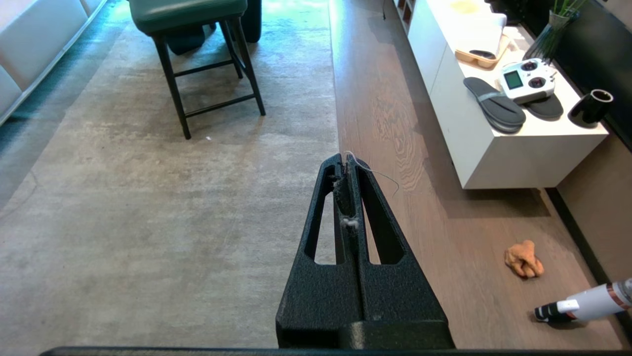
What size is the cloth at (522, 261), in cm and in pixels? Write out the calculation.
True size ~ 12.4 cm
Edge pixels: (516, 244), (529, 278)
Size in the image = sqrt((529 - 516)**2 + (278 - 244)**2) = 36 px
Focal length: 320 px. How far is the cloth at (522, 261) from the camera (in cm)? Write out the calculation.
Distance = focal length * true size / size in the image = 320 * 12.4 / 36 = 110.2 cm
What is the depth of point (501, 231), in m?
1.290
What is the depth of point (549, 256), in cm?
122.5
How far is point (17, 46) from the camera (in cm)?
158.5
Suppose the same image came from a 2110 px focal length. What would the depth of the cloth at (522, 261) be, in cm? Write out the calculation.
Distance = focal length * true size / size in the image = 2110 * 12.4 / 36 = 726.8 cm
